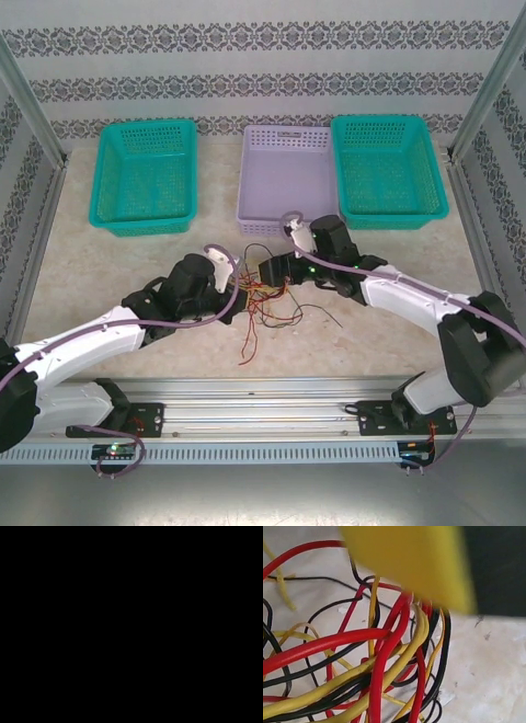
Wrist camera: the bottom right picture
farther from camera: the spot at (462, 535) or the spot at (470, 709)?
the spot at (470, 709)
For this image, determine the depth of the spot at (453, 609). No need to be exact. Write numbers in words.
eight centimetres
Give me the range from the camera to the spot at (326, 628). No need to be exact. Write numbers in words.
twenty-four centimetres
For this image, determine the depth of the spot at (400, 684). No need to be exact. Write numbers in words.
twenty-four centimetres
